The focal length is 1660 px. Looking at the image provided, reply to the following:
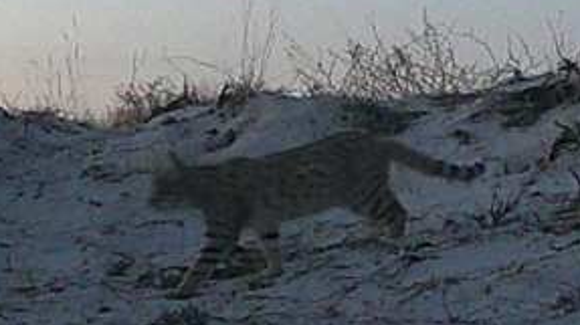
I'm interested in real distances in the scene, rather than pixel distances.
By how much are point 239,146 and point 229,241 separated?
6.00 feet

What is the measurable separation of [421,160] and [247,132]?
2035mm

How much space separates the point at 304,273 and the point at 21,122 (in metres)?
4.54

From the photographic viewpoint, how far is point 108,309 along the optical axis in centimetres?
630

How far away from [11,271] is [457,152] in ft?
7.72

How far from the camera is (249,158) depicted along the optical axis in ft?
25.2

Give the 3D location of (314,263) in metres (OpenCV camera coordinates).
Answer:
(0.10, 0.41, 6.77)

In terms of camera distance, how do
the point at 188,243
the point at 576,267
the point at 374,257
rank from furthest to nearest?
the point at 188,243 > the point at 374,257 > the point at 576,267

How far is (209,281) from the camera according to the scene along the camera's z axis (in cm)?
686

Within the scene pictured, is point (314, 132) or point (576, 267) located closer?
point (576, 267)

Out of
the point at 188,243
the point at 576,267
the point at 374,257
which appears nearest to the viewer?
the point at 576,267

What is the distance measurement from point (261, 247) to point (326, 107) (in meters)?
2.10

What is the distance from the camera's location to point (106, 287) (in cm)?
682

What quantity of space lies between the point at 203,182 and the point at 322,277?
1348 millimetres

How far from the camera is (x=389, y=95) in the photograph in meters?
10.7

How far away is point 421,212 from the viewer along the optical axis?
7.56 m

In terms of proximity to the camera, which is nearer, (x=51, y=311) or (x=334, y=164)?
(x=51, y=311)

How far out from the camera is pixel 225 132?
9.63m

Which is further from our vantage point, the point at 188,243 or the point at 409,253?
the point at 188,243

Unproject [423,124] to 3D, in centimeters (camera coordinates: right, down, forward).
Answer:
(72, -21, 896)

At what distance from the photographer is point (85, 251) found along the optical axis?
7709 mm

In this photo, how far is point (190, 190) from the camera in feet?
25.1

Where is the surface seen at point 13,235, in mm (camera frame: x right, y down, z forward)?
(-1336, 351, 8024)
